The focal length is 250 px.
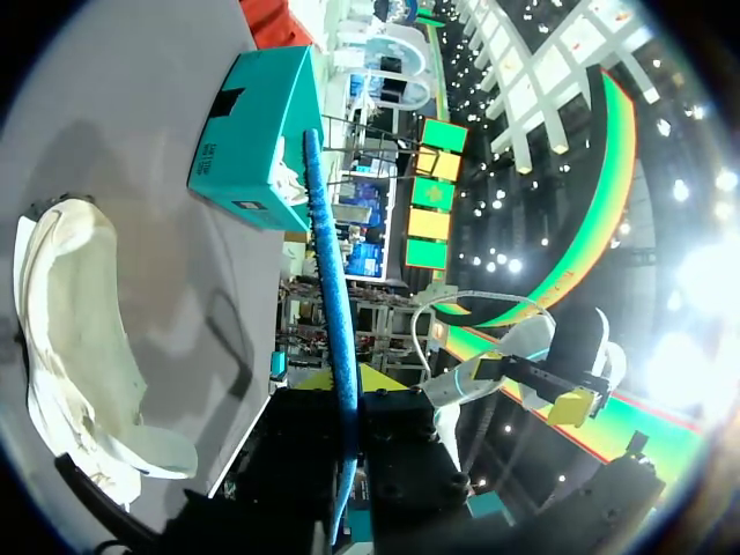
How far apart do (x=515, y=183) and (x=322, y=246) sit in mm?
6089

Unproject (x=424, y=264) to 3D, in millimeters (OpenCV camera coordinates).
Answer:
(1799, -370, 6906)

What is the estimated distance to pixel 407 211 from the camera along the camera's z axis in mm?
6830

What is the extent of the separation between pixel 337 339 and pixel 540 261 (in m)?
5.118

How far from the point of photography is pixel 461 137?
5.702 meters

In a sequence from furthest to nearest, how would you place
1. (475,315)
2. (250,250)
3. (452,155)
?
(452,155), (475,315), (250,250)

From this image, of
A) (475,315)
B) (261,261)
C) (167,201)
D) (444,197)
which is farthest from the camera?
(444,197)

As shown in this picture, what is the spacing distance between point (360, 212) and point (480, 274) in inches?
139.49

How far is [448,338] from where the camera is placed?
597.6 centimetres

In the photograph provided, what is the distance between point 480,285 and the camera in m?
5.559

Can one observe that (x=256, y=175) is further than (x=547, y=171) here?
No

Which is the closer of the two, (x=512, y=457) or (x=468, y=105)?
(x=512, y=457)

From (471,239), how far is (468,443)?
5.300 metres

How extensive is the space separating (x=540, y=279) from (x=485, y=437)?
3732mm

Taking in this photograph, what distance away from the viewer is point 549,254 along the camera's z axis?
3610 millimetres

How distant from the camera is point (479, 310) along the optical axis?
5.281 meters

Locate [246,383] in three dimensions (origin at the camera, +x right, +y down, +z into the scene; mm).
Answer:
(-330, 304, 598)

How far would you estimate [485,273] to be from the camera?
5457 millimetres

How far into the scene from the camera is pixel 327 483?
0.046 metres

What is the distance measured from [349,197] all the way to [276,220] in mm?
6606

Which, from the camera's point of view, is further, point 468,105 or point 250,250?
point 468,105

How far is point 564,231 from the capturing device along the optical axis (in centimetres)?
326.1

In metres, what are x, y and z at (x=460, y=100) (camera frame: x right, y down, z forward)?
(2.980, -5.367, 5.546)
